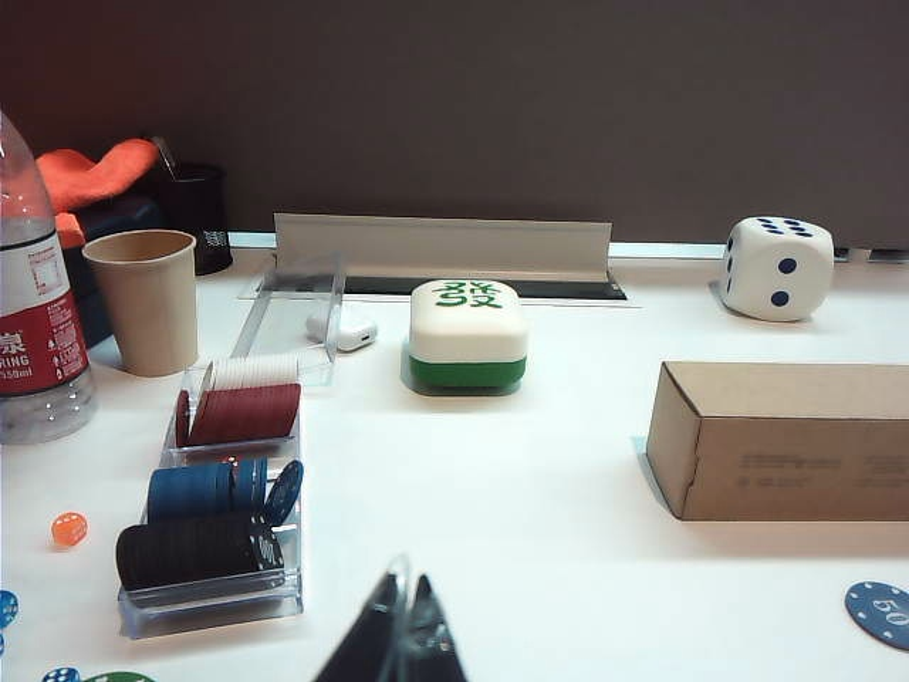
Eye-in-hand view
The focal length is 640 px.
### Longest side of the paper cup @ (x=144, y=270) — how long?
~0.108 m.

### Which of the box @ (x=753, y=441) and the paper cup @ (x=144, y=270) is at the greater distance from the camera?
The paper cup.

